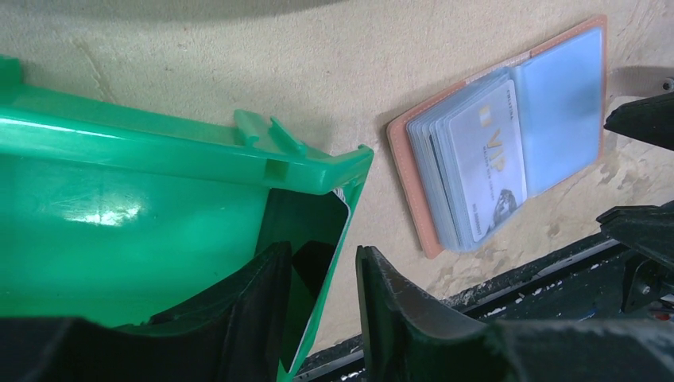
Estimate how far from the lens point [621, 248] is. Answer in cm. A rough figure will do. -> 34 cm
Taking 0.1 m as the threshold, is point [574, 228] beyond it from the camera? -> Yes
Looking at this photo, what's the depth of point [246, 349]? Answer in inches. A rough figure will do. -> 3 in
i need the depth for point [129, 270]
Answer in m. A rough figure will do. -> 0.17 m
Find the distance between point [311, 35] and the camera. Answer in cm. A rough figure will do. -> 16 cm
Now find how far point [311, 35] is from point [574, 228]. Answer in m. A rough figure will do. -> 0.27 m
